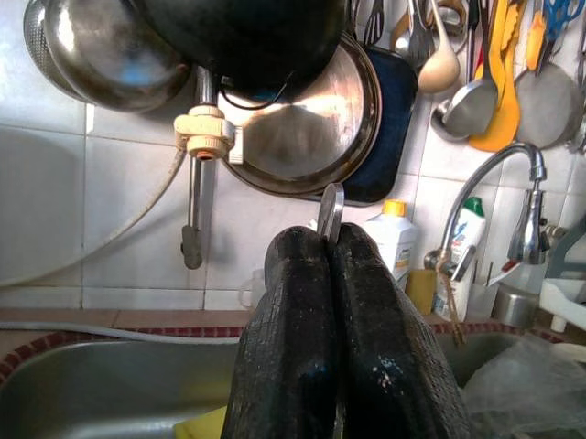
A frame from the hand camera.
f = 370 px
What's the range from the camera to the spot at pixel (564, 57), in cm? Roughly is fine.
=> around 73 cm
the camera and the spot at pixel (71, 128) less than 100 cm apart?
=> yes
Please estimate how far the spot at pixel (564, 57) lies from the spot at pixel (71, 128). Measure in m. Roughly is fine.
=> around 0.91 m
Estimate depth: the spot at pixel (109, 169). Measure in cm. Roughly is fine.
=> around 56 cm
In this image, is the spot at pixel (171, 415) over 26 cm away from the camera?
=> yes
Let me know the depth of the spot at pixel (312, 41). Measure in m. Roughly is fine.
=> around 0.43 m
